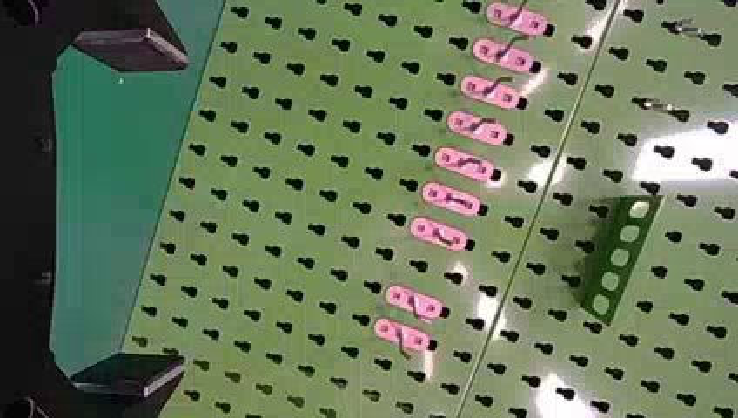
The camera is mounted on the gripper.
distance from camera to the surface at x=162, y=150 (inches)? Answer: About 19 inches from the camera.
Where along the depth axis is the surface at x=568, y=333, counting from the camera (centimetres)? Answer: Estimated at 48 centimetres.
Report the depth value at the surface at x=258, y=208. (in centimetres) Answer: 52 centimetres.
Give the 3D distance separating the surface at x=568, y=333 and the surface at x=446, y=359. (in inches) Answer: ~6 inches
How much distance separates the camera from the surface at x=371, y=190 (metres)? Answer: The camera is 0.49 metres from the surface at x=371, y=190.
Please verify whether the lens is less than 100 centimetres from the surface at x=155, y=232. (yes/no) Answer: Yes.
